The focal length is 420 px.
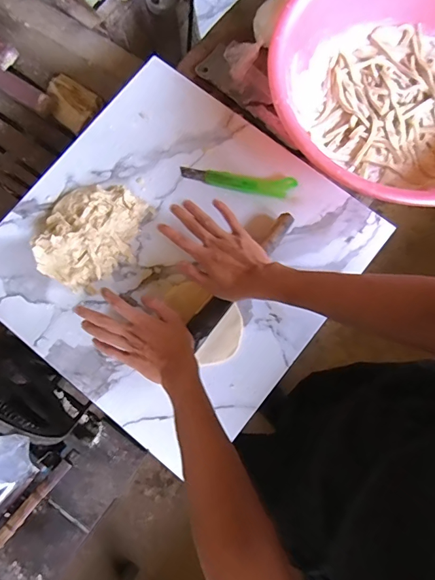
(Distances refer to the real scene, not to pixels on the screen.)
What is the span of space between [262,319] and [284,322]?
0.033 metres

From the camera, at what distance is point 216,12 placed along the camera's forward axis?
175.2cm

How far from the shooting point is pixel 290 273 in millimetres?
534

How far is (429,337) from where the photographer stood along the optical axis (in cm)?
42.1

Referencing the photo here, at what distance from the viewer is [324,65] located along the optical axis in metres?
0.723

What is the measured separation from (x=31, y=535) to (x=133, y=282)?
0.528 m

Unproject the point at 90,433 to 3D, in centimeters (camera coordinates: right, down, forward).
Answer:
(-24.7, 27.9, 81.0)

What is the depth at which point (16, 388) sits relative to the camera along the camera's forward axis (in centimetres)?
63.4

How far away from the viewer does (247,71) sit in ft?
2.349

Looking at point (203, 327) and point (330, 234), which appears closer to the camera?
point (203, 327)

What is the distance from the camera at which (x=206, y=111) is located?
705 millimetres

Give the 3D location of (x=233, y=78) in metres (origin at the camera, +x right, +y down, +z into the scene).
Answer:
(0.028, -0.361, 0.713)

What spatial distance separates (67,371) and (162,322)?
174 millimetres

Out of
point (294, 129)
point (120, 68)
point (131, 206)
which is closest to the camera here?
point (294, 129)

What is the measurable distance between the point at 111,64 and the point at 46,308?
68.2cm

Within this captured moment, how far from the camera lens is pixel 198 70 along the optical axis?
72.8 centimetres

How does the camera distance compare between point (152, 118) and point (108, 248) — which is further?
point (152, 118)

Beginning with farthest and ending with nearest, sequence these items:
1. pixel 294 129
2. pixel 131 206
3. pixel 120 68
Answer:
pixel 120 68
pixel 131 206
pixel 294 129

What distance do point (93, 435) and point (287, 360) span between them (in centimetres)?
43.2

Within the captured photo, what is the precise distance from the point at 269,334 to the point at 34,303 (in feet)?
1.188

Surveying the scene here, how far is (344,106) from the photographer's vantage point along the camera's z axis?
70.0 cm

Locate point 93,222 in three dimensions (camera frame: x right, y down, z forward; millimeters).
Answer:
(-189, -102, 632)

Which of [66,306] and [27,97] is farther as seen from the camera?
[27,97]
